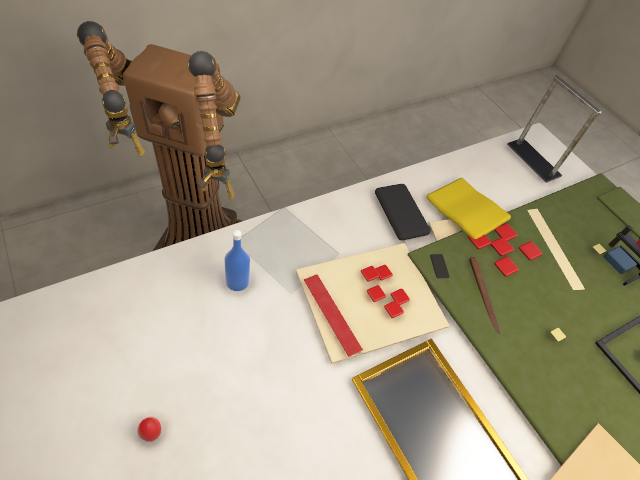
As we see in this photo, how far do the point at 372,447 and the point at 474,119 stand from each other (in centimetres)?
323.7

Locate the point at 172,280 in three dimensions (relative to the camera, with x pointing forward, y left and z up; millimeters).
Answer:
(2086, 642, -176)

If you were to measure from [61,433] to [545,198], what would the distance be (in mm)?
2494

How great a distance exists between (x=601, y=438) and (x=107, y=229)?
287.0 centimetres

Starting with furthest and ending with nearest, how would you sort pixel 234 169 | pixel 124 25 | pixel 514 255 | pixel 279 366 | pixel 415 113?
pixel 415 113 → pixel 234 169 → pixel 124 25 → pixel 514 255 → pixel 279 366

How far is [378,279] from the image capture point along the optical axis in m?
2.187

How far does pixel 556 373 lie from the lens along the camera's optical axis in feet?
6.560

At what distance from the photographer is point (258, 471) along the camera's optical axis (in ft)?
5.522

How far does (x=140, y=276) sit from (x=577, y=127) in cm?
397.0

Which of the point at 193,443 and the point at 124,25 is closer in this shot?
the point at 193,443

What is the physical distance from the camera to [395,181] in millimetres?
2595

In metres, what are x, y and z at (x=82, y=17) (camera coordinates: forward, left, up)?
(2.386, 1.183, 1.108)

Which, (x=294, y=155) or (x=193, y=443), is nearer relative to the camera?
(x=193, y=443)

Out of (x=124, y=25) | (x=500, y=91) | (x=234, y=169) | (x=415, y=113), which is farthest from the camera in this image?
(x=500, y=91)

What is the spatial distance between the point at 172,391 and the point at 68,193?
1.957m

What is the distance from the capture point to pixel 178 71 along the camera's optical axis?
1.928m

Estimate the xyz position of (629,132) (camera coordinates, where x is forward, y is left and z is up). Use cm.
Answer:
(433.5, -280.0, 97.3)

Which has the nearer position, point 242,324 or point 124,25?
point 242,324

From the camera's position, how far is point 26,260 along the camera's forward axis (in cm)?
288.7

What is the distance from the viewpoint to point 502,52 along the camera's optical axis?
4290mm

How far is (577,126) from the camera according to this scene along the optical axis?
14.103 ft

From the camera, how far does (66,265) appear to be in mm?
2898

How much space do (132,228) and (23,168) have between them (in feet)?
2.305
